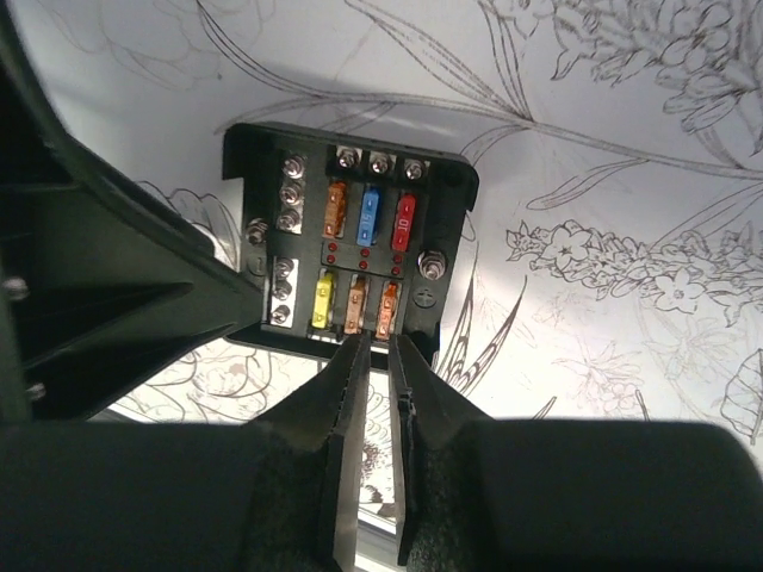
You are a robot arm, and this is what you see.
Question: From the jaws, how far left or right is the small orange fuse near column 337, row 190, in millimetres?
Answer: It's 11 millimetres left.

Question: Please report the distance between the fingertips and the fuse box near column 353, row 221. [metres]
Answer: Approximately 0.049 metres.

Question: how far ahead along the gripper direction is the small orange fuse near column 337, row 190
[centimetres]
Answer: That'd be 5.1 centimetres.

